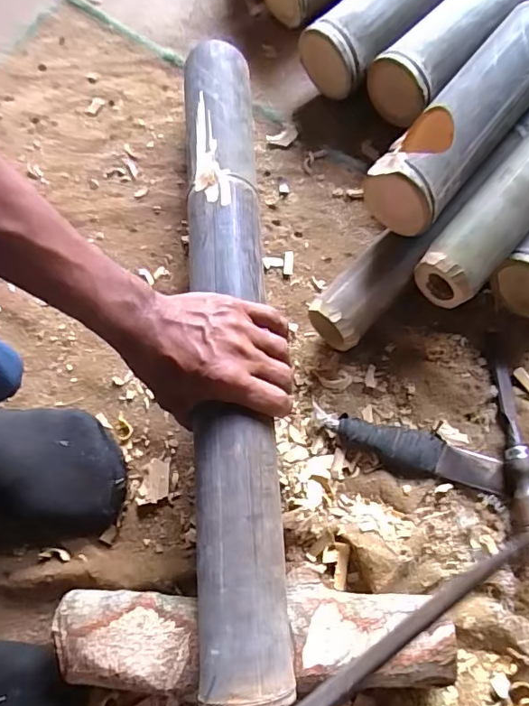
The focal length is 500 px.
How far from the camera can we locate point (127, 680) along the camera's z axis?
38.3cm

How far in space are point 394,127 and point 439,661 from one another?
546 mm

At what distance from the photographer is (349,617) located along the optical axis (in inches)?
15.19

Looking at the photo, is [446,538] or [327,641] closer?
[327,641]

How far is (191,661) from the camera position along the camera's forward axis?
0.383 meters

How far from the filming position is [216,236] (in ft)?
1.567

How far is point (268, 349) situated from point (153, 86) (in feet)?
1.310

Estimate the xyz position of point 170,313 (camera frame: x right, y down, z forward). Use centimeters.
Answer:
(-7.4, -2.8, 41.2)

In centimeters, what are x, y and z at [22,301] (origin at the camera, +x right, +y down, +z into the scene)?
(-25.5, -5.1, 56.2)

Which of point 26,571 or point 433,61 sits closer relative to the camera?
point 26,571

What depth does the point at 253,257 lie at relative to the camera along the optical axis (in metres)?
0.486

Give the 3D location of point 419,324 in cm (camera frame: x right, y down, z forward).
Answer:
(16.5, -2.7, 52.8)

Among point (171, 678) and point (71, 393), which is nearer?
point (171, 678)

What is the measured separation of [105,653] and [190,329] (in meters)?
0.269

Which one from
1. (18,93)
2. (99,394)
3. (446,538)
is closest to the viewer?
(446,538)

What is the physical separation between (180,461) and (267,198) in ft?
1.013

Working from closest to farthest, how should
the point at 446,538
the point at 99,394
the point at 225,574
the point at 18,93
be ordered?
the point at 225,574 → the point at 446,538 → the point at 99,394 → the point at 18,93

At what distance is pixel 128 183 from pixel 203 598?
455 millimetres

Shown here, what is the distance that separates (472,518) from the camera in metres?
0.459

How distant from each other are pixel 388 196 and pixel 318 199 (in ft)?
0.435

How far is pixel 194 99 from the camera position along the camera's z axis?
1.788ft

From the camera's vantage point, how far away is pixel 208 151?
20.33 inches

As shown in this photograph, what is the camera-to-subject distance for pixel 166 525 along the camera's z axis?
481 mm
